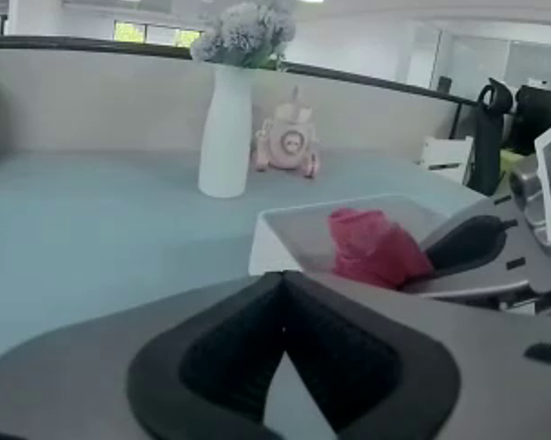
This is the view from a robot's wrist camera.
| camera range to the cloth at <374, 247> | 0.6 ft |
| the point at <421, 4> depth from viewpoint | 9.1 ft |
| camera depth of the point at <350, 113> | 2.7 ft |
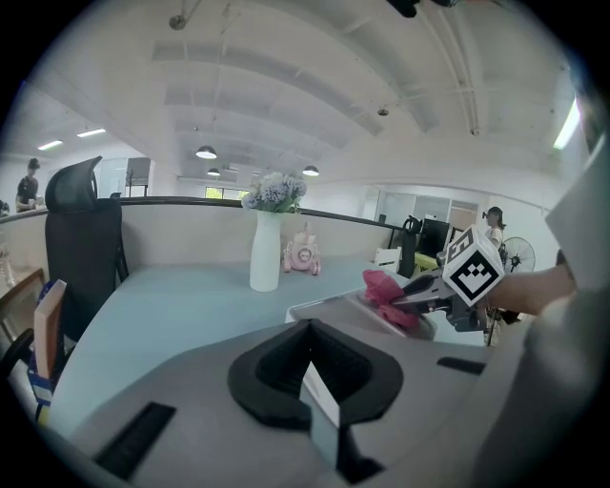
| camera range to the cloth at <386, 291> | 0.8 ft |
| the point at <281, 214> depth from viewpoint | 1.3 ft |
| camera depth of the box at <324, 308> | 0.8 ft |
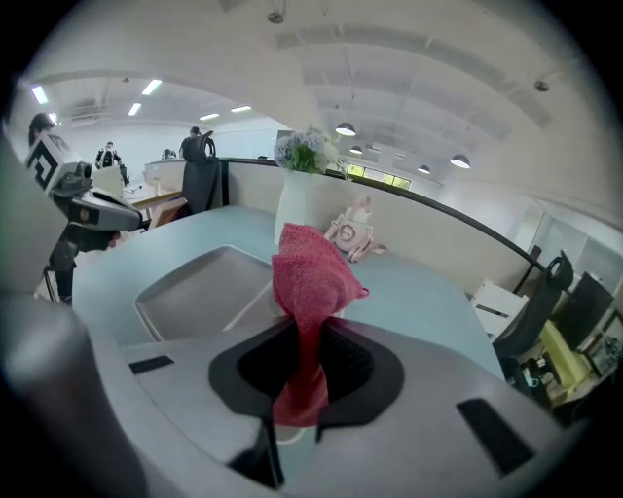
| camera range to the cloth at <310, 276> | 0.3 ft |
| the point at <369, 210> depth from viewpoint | 1.5 ft |
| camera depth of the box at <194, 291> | 0.6 ft |
